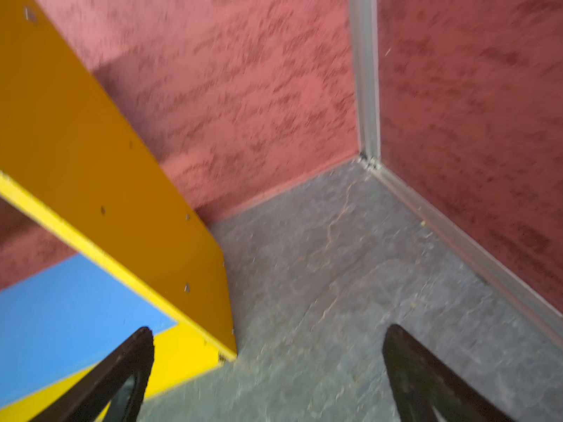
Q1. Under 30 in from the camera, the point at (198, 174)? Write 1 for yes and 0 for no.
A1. 1

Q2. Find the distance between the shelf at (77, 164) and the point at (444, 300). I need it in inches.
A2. 17.2

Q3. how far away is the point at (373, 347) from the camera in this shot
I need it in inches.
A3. 12.5

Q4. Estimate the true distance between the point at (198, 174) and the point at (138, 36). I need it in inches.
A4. 9.6

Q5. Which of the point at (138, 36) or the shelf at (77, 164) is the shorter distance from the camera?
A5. shelf at (77, 164)

